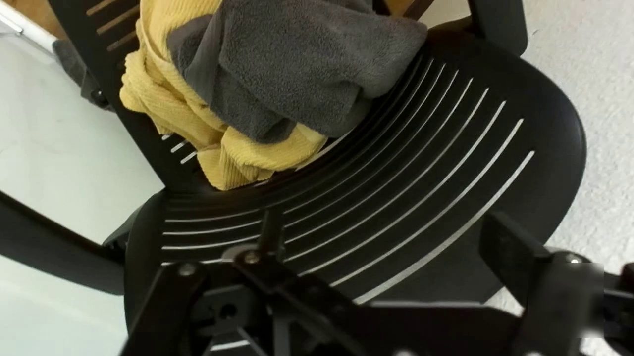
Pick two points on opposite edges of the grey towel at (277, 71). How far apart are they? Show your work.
Physical size ≈ 30.0 cm
Edge pixels: (179, 71), (403, 71)
Size in pixels = 403 − 179 = 224 px
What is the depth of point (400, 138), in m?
0.44
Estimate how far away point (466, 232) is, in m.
0.32
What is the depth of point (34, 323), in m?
1.20
